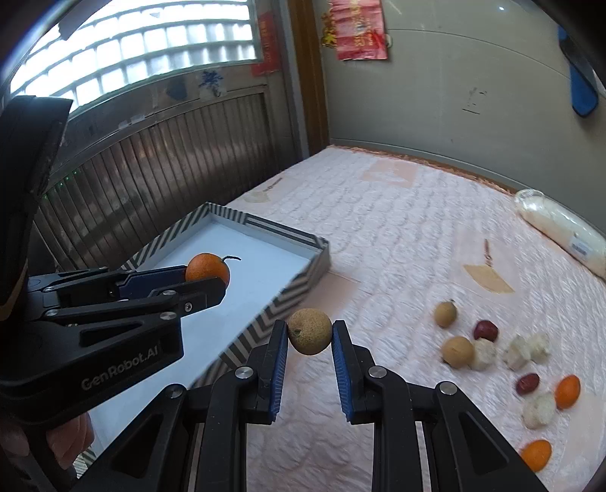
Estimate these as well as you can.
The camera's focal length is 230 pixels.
What is the depth separation between pixel <241, 413> and the tan fruit at <310, 330>, the farther of the two, in centimetres?
4.8 cm

What is the depth separation between pixel <381, 403> and pixel <467, 268>, the farther of the two, in centimetres?
16.4 cm

What is the depth separation between pixel <413, 229> and pixel <460, 106>, the farther of the two, in centimetres?
11.8 cm

What is the depth separation between pixel <281, 426> and pixel <243, 246>, the farther of the two, in centimetres?
15.3 cm

Tell me the distance between pixel <381, 403> and the tan fruit at <310, 330>. (in centimetres)
5.4 cm

In this picture, how far from the camera is the tray at <265, 223>, in centimetres?
27.6 cm

